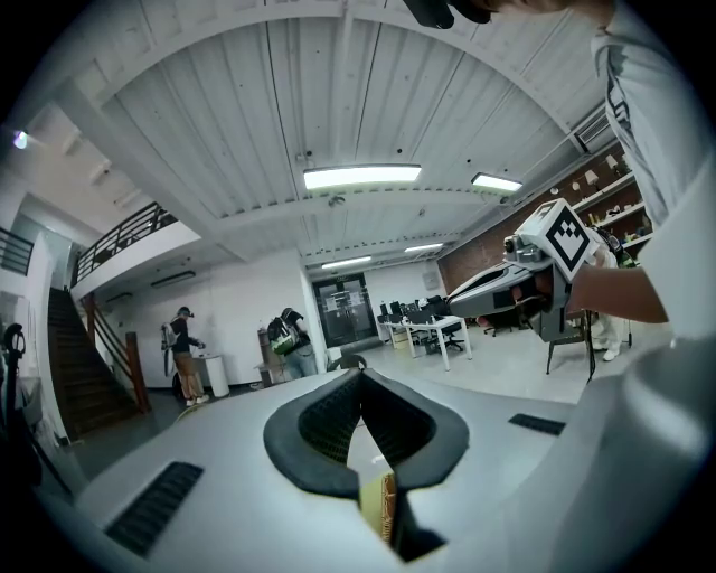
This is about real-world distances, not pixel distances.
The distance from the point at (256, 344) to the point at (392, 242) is 13.0 ft.
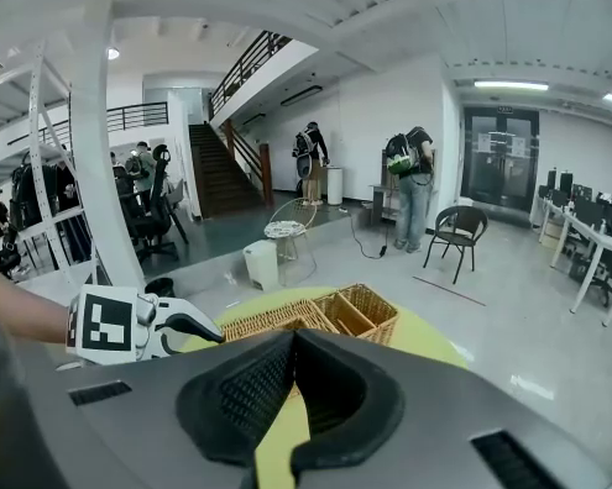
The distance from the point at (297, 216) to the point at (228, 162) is 9.9 ft.
